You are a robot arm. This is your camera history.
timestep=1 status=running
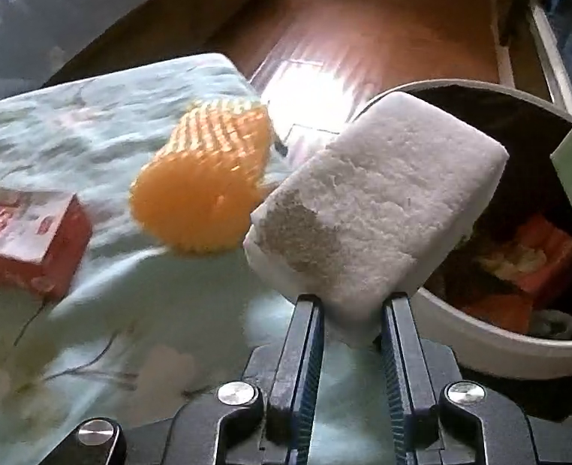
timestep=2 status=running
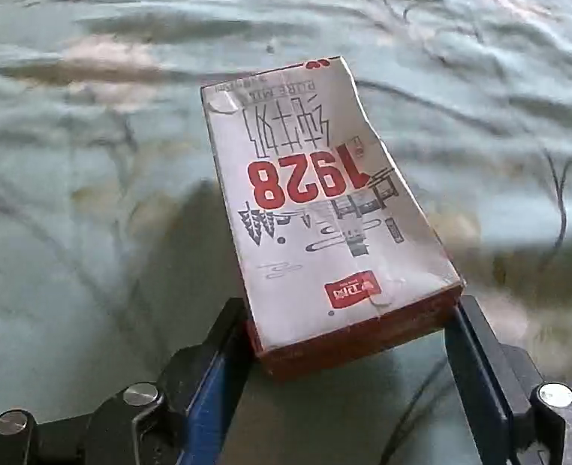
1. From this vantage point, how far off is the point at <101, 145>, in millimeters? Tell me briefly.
About 173mm from the camera.
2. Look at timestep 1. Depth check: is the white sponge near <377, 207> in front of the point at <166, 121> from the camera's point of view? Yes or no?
Yes.
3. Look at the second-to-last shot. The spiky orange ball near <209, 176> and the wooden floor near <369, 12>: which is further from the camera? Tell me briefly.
The wooden floor, I'd say.
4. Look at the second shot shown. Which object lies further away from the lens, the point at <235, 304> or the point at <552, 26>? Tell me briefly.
The point at <552, 26>, by depth.
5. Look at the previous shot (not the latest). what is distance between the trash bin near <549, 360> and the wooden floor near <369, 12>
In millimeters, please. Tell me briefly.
Approximately 1632mm.
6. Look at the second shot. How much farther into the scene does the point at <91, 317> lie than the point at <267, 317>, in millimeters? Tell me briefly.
I'd say 38mm.
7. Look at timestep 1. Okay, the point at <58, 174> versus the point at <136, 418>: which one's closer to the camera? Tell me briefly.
The point at <136, 418> is closer.
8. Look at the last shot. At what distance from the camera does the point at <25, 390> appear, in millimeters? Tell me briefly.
The depth is 123mm.
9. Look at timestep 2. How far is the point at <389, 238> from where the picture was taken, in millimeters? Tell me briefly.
It's 104mm away.
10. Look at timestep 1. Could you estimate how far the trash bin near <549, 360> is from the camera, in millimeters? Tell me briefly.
Around 165mm.
